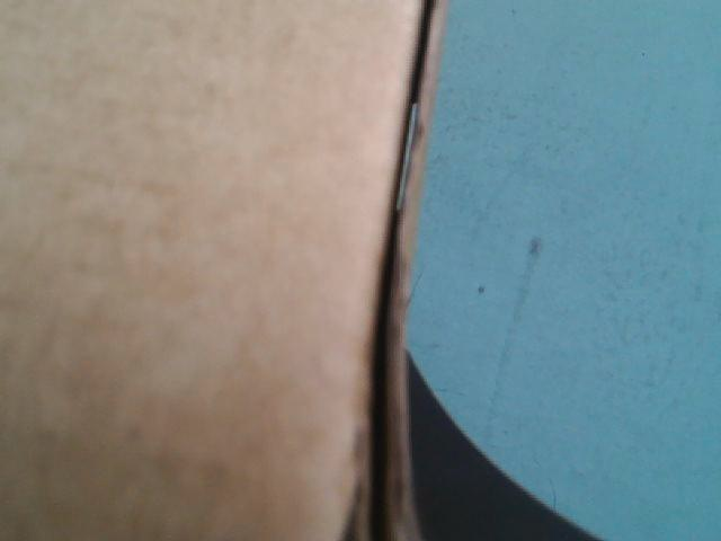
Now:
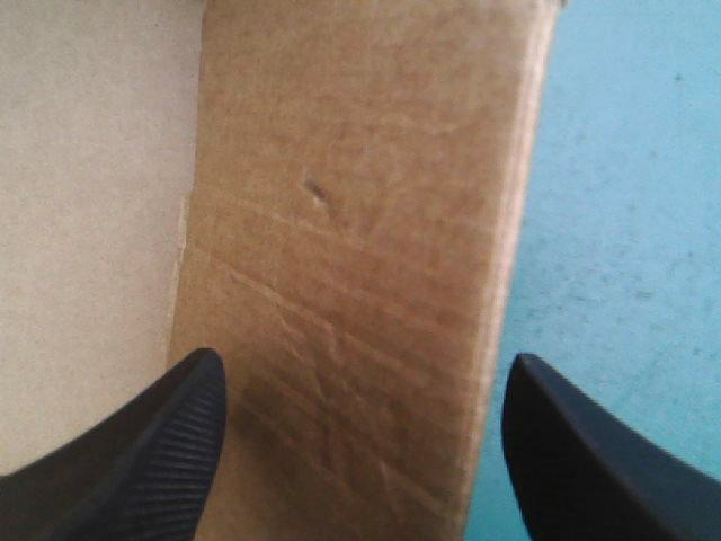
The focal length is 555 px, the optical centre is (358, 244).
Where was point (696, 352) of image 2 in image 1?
[547, 145]
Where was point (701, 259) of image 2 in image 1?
[540, 94]
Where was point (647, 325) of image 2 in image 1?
[516, 130]
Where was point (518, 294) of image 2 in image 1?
[440, 114]
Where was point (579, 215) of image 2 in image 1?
[470, 72]
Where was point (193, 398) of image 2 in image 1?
on the gripper
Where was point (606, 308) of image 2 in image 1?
[491, 121]
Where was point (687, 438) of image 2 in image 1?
[552, 196]
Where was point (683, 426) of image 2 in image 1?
[547, 189]
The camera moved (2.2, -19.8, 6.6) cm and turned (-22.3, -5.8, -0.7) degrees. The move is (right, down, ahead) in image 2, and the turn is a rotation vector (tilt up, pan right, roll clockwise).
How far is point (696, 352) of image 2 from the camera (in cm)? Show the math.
In image 1: (547, 145)
Lens distortion: small
Corrected for the turn = (547, 145) rotated by (22.3, 5.8, 0.7) degrees = (655, -117)
Shift in y = -117 - 352 = -469 px
Pixels from centre = -117 - 244 = -361 px
Depth = (focal length · move down - pixels from centre · move ahead) / shift = (555 · (-19.8) - (-361) · 6.6) / (-469) = (-10989 - (-2382.6)) / (-469) = -8606.4 / (-469) = 18.4 cm
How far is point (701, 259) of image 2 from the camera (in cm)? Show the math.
In image 1: (540, 94)
Lens distortion: small
Corrected for the turn = (540, 94) rotated by (22.3, 5.8, 0.7) degrees = (658, -192)
Shift in y = -192 - 259 = -451 px
Pixels from centre = -192 - 244 = -436 px
Depth = (focal length · move down - pixels from centre · move ahead) / shift = (555 · (-19.8) - (-436) · 6.6) / (-451) = (-10989 - (-2877.6)) / (-451) = -8111.4 / (-451) = 18.0 cm
